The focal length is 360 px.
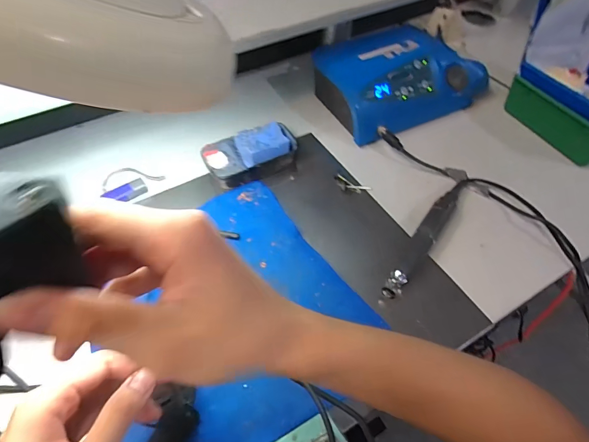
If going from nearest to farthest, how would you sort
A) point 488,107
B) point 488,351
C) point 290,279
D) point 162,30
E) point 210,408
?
point 162,30 < point 210,408 < point 290,279 < point 488,351 < point 488,107

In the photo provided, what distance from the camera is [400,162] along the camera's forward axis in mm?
531

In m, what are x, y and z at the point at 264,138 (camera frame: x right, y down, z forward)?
(-0.042, -0.115, 0.505)

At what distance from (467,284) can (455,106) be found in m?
0.33

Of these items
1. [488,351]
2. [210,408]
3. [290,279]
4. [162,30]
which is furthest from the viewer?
[488,351]

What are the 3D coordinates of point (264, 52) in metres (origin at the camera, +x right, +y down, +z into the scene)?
(-0.058, -0.333, 0.711)

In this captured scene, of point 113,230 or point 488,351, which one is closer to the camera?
point 113,230

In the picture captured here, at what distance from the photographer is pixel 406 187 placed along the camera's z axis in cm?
51.3

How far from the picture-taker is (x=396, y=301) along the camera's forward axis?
0.40 m

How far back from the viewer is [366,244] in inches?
17.35

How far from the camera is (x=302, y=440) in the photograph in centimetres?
30.8

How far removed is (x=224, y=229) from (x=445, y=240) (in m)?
0.27

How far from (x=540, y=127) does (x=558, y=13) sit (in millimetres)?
154

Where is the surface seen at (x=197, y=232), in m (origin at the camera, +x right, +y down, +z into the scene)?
(-0.045, 0.005, 0.168)

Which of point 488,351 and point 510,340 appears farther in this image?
point 510,340

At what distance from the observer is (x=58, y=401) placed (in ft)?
0.69

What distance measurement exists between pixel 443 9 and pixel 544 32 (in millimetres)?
264

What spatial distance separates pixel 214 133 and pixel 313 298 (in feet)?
1.09

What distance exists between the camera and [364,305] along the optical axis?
38.7 centimetres

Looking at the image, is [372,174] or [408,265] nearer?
[408,265]

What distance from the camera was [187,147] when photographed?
582mm

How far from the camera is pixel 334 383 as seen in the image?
0.21m

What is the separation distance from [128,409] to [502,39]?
37.13 inches
